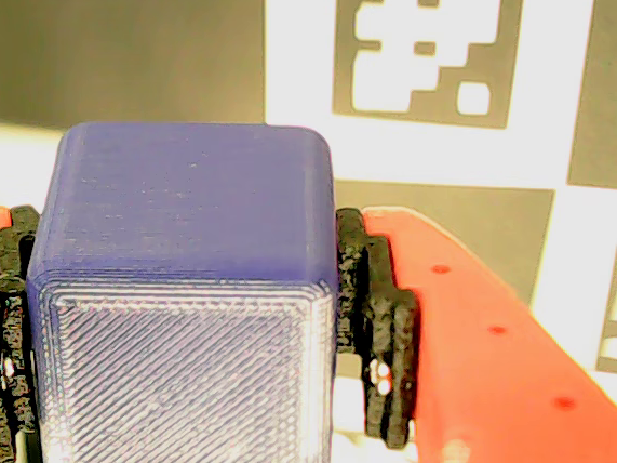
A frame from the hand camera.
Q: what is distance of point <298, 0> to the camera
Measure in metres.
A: From where the picture was taken, point <298, 0> is about 0.264m away.
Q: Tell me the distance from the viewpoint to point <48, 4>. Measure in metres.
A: The picture puts point <48, 4> at a depth of 0.280m.
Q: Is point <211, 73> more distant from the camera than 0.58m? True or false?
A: False
